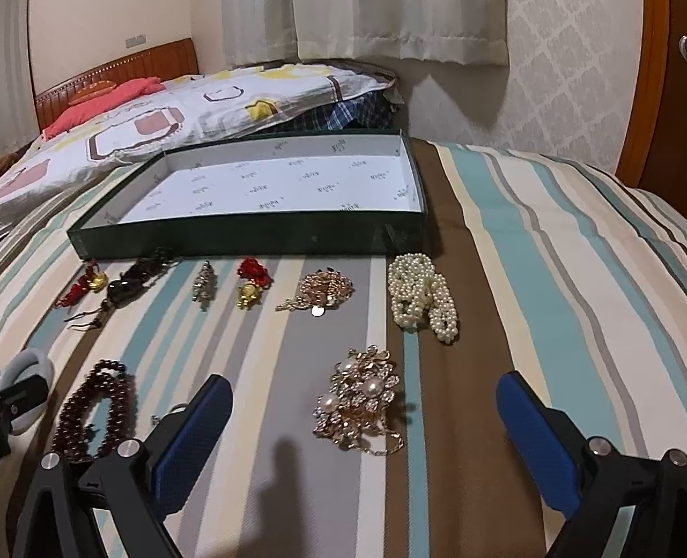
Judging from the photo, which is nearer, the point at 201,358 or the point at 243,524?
the point at 243,524

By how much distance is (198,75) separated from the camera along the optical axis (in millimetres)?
1984

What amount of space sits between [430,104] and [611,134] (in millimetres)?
547

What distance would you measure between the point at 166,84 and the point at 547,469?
2710 millimetres

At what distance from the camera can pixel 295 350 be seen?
0.172 m

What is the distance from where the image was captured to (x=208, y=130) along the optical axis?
0.691 meters

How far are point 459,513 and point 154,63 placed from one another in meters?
2.976

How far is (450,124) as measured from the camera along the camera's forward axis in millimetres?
878

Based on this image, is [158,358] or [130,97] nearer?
[158,358]

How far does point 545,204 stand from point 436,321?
0.221 m

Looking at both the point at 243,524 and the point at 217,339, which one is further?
the point at 217,339

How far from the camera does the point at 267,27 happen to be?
106.1 centimetres

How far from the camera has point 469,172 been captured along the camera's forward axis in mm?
343

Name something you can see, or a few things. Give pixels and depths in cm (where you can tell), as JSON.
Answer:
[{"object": "shallow green tray", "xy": [244, 236], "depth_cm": 22.8}, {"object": "gold brooch", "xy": [362, 397], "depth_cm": 13.7}, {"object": "pearl strand", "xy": [426, 298]}]

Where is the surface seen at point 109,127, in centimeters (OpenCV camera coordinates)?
(-65.8, -42.2, 67.1)

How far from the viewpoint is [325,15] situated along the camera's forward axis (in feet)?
2.876

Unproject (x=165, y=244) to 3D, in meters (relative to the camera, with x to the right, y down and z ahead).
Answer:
(-0.144, -0.029, 0.238)

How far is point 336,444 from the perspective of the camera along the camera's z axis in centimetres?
13.0
